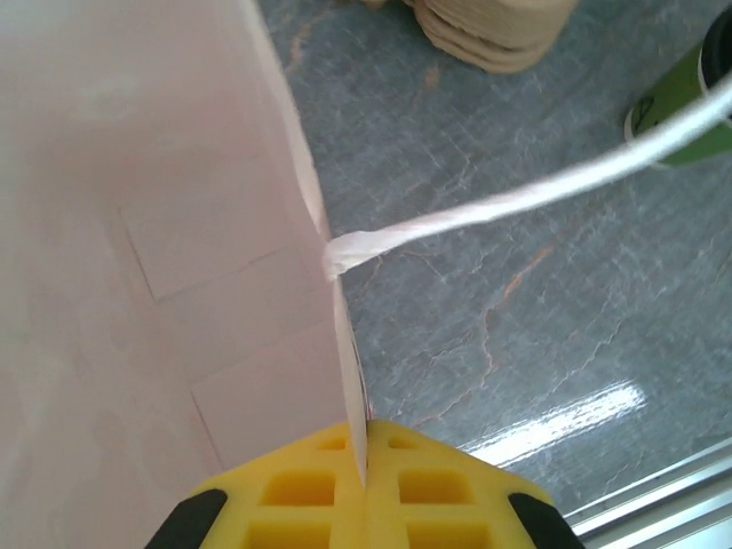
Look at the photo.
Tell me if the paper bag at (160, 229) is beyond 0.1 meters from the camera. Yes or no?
Yes
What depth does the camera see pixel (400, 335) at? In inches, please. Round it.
14 inches
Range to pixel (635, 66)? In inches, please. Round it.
15 inches
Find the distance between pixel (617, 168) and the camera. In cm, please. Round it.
36 centimeters
